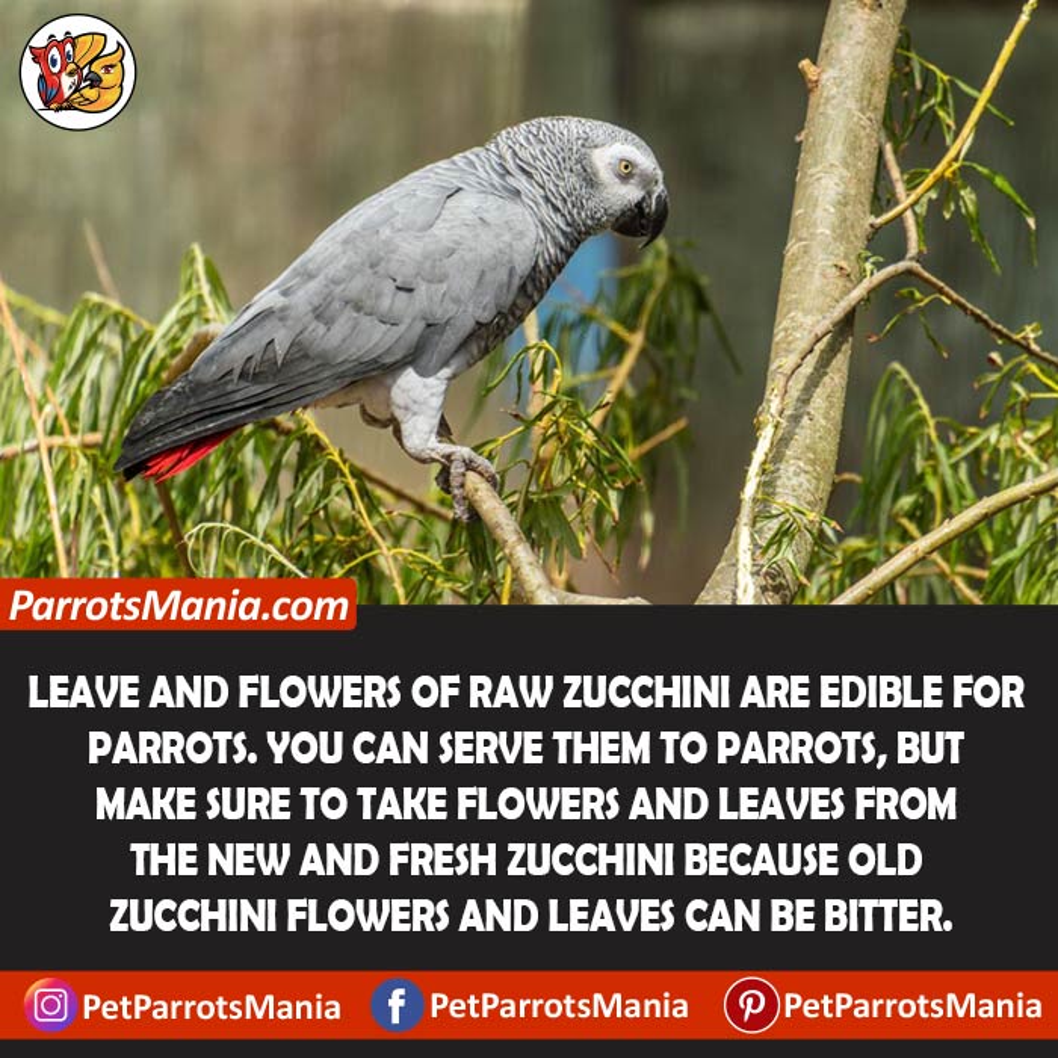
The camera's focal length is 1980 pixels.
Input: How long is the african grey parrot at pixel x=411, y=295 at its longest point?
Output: approximately 12.2 inches
